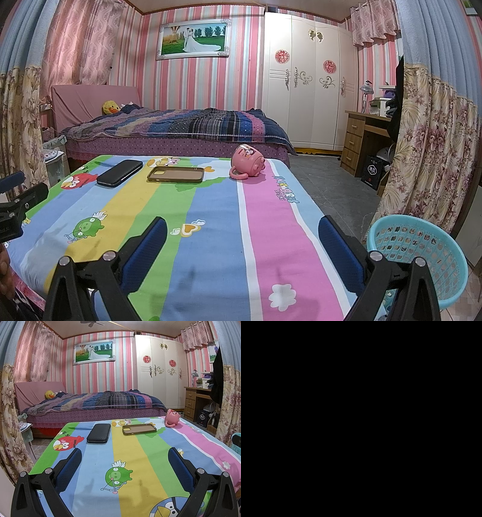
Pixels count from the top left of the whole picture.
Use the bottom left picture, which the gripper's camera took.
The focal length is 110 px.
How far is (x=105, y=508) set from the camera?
14.4 centimetres

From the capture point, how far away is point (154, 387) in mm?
2547

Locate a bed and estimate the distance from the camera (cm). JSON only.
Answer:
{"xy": [96, 406], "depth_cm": 121.6}

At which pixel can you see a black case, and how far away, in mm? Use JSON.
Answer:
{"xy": [98, 433], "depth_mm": 426}

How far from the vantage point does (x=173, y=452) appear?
0.094 meters

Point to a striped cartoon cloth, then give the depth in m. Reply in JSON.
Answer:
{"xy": [124, 447], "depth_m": 0.349}

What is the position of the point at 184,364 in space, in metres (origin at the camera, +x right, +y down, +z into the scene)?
(1.847, -1.597, 2.385)

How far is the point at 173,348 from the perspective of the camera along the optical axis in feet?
7.341

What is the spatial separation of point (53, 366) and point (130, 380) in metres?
2.402

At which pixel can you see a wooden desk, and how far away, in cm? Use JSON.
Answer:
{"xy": [197, 401], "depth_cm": 176.2}

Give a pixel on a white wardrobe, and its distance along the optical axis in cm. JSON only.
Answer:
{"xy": [160, 370], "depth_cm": 243.1}

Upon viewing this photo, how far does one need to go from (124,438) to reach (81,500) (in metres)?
0.289

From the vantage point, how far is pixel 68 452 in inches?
12.58

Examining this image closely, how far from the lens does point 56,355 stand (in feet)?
7.766

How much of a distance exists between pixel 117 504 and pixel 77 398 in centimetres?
170.1

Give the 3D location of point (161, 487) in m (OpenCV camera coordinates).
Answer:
(0.088, 0.149, 0.181)

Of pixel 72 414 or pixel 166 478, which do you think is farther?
pixel 72 414

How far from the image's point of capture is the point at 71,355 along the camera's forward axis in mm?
2684

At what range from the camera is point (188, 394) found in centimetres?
201.2

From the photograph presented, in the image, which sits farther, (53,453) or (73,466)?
(53,453)

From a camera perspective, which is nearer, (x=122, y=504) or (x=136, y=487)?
(x=122, y=504)

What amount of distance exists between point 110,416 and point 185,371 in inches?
107.33
